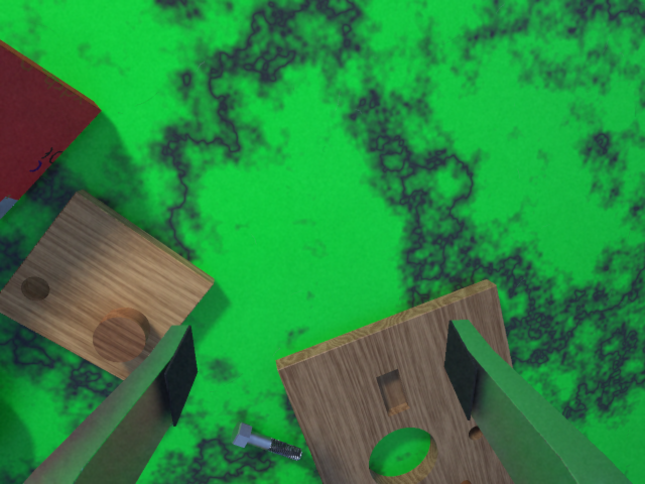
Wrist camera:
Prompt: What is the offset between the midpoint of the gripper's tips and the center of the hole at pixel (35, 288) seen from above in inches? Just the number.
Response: 5

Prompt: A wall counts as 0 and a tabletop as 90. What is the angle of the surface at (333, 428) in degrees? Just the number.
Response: 90

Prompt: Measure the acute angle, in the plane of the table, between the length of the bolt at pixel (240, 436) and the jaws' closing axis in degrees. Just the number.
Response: 31

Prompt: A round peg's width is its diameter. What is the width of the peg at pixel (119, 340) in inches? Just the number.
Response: 1

